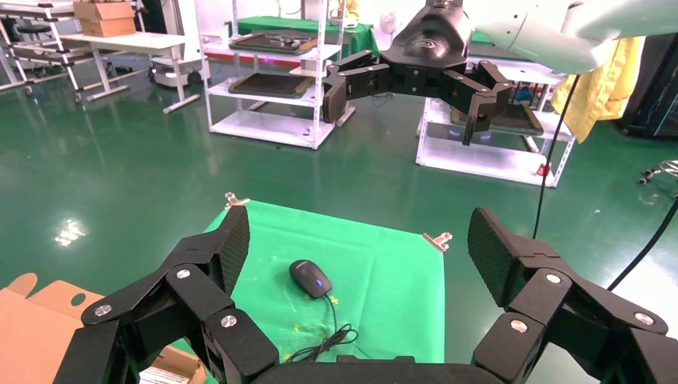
<question>I'm trying to figure out the layout here. Is the box at [41, 323] on the left or the right of the mouse in the photo?</question>
<answer>Left.</answer>
<question>Is the mouse too wide to fit between the fingers when they open to 100 millimeters?</question>
<answer>No.</answer>
